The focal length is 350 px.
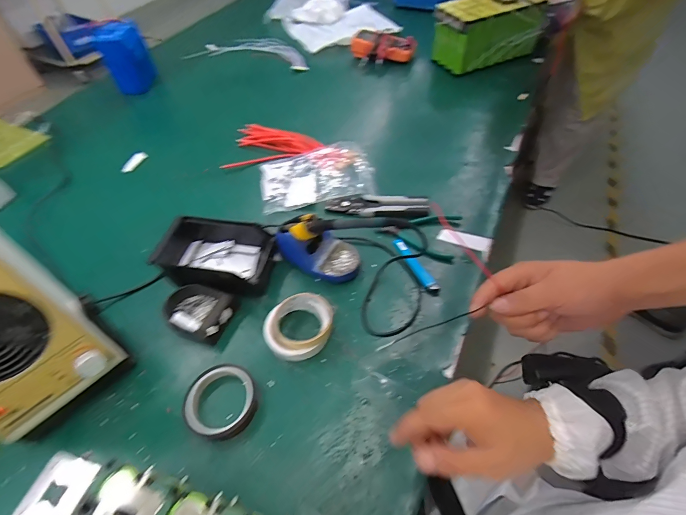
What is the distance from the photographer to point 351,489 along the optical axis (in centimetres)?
40.3

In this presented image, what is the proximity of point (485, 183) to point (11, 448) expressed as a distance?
2.755ft

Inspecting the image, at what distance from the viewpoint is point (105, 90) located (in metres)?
0.991

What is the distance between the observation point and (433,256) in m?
0.606

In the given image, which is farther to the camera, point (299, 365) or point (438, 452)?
point (299, 365)

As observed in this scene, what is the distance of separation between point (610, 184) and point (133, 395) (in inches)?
74.00

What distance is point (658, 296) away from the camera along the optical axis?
0.329 metres

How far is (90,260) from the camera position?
2.127 ft

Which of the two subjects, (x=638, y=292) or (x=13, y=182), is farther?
(x=13, y=182)

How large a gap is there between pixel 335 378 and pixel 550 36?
1123 mm

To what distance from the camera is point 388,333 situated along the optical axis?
20.64 inches

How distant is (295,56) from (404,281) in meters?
0.830

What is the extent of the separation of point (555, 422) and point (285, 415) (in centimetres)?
30.8

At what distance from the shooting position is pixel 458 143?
753 mm

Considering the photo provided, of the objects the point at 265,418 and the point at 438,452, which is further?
the point at 265,418

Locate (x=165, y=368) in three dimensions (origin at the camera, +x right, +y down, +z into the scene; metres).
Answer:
(-0.257, 0.161, 0.513)

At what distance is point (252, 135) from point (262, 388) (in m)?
0.582

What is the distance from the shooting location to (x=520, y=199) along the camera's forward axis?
63.85 inches

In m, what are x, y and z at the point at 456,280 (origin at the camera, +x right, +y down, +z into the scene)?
(0.182, 0.037, 0.568)

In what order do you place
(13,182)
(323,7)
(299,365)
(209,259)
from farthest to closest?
(323,7) > (13,182) > (209,259) > (299,365)

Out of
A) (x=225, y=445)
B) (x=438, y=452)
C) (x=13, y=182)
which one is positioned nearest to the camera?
(x=438, y=452)

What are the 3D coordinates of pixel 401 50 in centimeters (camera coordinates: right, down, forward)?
(16.3, -57.7, 98.9)

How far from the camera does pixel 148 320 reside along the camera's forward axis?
55.4cm
